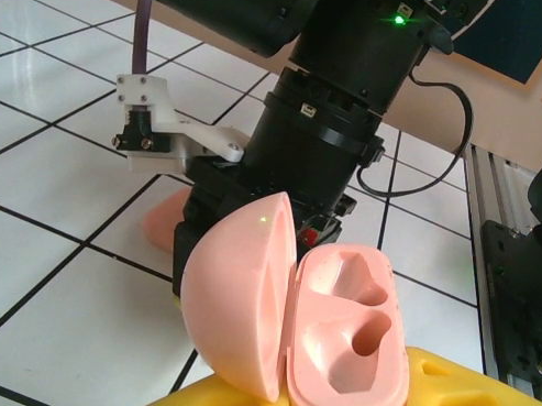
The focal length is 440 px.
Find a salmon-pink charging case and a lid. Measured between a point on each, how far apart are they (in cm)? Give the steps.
Salmon-pink charging case: pixel (318, 327), depth ≈ 7.7 cm
Lid: pixel (240, 270), depth ≈ 6.5 cm
Gap in the image plane ≈ 1.6 cm
Depth gap = 7.7 − 6.5 = 1.2 cm
Distance = √(gap in the image plane² + depth gap²) = √(1.6² + 1.2²) = 2.0 cm
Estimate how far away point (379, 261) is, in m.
0.095
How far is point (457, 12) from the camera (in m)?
0.184
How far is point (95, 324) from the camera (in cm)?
25.0
